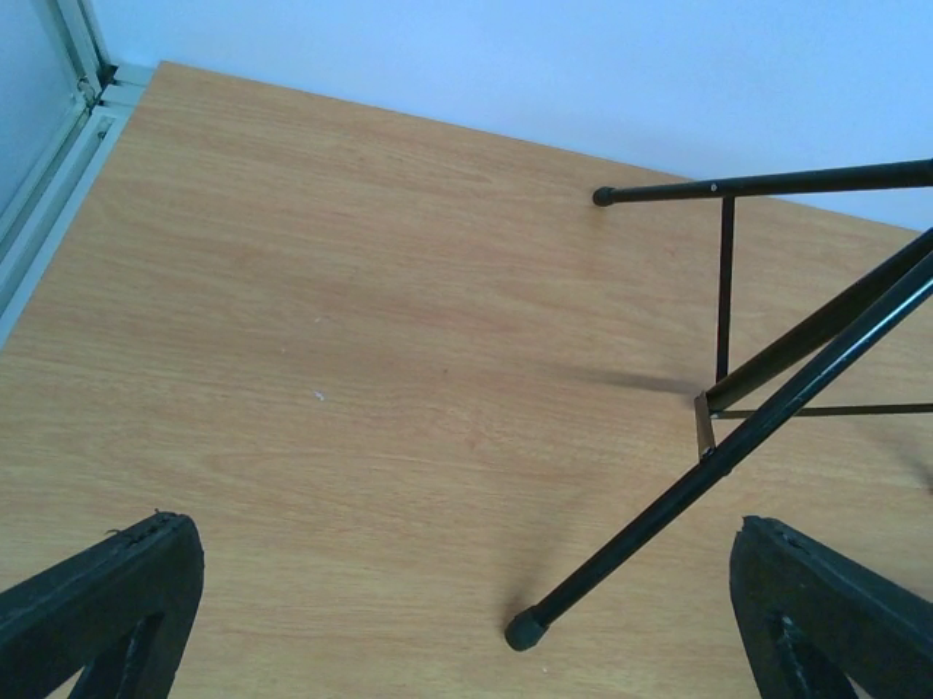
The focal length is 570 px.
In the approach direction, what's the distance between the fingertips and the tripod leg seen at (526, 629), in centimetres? 15.1cm
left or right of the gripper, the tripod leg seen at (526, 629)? right
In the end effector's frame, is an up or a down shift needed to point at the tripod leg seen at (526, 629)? down
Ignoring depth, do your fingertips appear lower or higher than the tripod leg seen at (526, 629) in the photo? higher
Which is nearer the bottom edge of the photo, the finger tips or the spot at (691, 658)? the spot at (691, 658)
